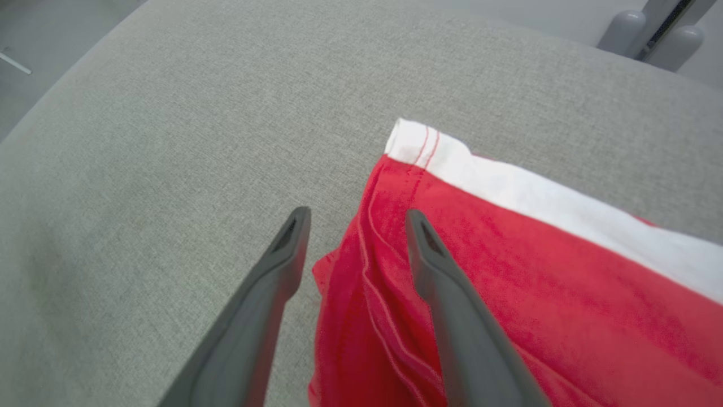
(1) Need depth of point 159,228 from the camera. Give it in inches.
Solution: It's about 7.6 in away.
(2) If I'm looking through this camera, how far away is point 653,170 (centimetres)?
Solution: Maybe 15.1 cm.
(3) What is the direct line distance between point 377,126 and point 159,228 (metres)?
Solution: It's about 0.170 m.
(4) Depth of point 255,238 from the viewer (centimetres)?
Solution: Point 255,238 sits about 17.3 cm away.
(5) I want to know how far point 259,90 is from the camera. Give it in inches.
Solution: Point 259,90 sits about 9.1 in away.
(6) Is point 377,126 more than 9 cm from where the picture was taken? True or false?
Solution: True
